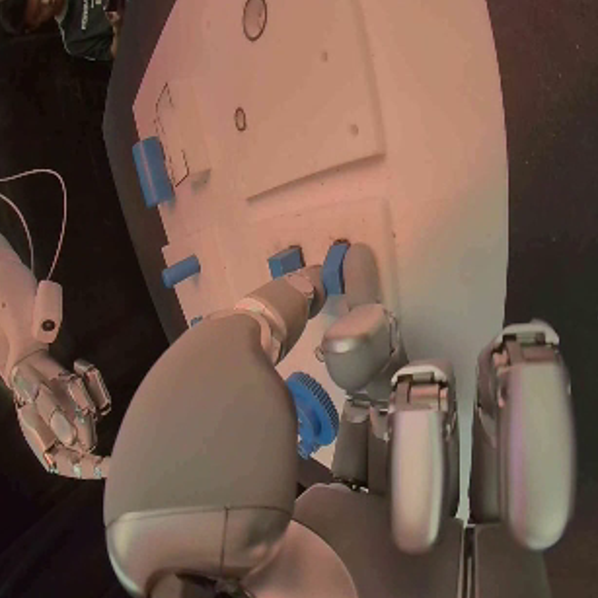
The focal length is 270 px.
> Estimate how far from the lens the spot at (106,427) is. [centimeters]
90.2
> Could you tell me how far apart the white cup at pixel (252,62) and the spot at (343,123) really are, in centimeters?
white cup not visible
